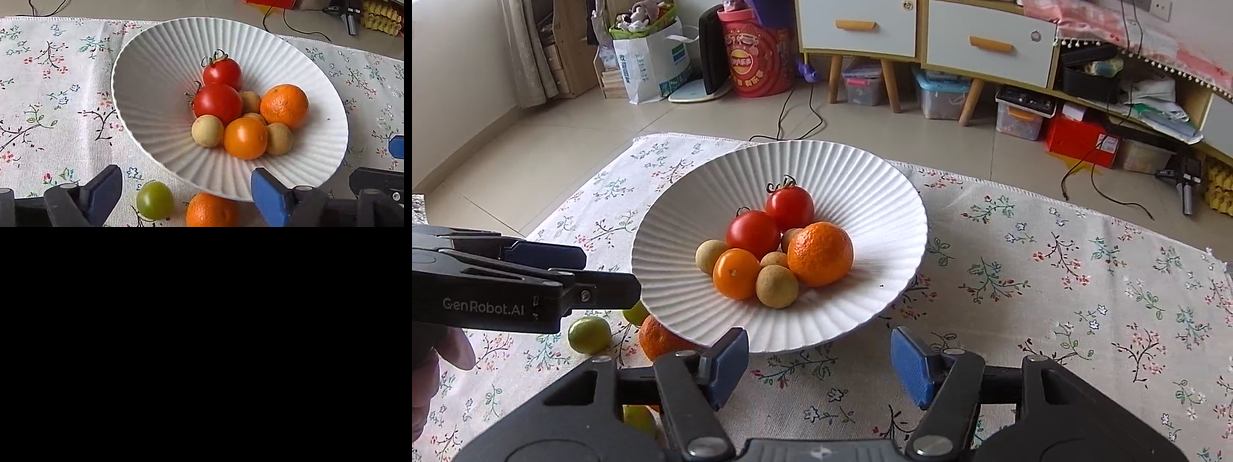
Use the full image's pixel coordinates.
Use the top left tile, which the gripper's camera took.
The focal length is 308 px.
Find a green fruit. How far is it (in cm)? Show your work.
Location: (154, 194)
Edges: (136, 201), (174, 201)
Apparent span = 174 - 136 = 38 px
True span ≈ 2.6 cm
Distance from the camera = focal length × true span / apparent span = 308 × 2.6 / 38 = 21.1 cm
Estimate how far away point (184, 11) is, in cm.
105.3
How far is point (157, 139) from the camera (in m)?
0.213
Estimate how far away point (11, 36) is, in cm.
30.9
